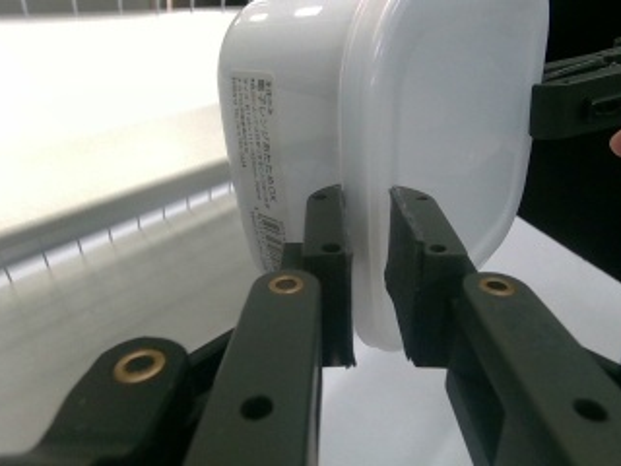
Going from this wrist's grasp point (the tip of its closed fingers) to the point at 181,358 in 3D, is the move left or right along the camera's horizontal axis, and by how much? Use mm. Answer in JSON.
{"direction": "left", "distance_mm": 36}

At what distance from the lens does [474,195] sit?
0.185m

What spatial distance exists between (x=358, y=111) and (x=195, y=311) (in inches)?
10.65

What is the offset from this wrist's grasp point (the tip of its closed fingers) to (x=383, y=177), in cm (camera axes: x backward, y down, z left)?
(-1.4, -1.9, -0.4)

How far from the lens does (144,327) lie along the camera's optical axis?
0.326 metres

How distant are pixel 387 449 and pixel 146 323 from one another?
0.673 feet

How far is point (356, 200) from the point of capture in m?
0.123

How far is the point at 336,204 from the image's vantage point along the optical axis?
106 mm

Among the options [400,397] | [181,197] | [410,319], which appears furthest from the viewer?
[181,197]

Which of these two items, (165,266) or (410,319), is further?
(165,266)

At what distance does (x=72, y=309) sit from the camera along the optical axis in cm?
32.4

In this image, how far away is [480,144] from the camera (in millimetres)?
175

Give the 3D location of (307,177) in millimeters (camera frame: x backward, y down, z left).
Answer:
(-150, -20, 1)

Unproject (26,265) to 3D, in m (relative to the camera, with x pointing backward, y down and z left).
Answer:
(-0.346, 0.025, 0.223)

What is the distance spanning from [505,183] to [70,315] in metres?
0.308

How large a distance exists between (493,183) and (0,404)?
12.34 inches

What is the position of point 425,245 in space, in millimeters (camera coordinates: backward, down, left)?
(-83, 3, -23)

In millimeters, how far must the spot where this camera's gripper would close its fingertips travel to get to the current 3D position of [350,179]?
22

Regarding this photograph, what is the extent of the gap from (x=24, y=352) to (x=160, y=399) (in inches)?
11.89

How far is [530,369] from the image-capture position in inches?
2.12

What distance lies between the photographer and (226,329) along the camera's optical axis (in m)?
0.339

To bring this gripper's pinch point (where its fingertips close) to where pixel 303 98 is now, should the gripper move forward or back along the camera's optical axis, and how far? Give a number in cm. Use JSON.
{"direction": "forward", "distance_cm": 2.5}

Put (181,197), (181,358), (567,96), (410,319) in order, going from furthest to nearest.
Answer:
1. (181,197)
2. (567,96)
3. (410,319)
4. (181,358)

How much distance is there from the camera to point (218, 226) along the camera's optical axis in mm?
415

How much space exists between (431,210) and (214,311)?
10.97 inches

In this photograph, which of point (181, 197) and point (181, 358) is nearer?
point (181, 358)

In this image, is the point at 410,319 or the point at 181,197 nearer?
the point at 410,319
